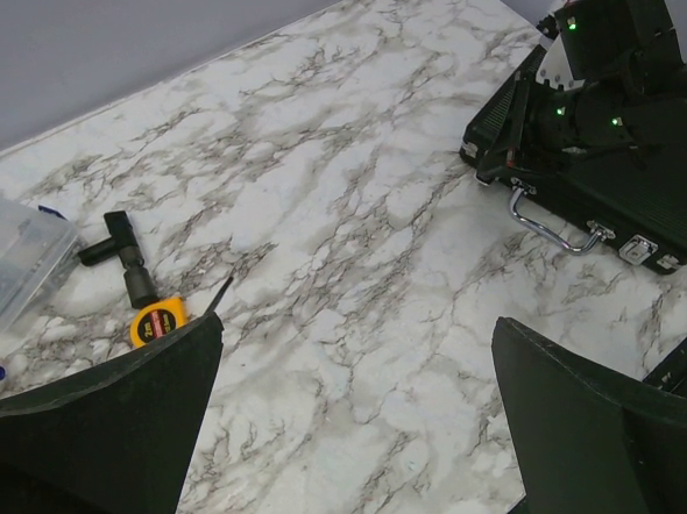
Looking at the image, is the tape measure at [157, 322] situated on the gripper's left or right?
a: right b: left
b: left
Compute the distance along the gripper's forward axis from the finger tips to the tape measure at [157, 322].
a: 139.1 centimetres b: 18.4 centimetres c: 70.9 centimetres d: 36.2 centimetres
b: 18.4 centimetres
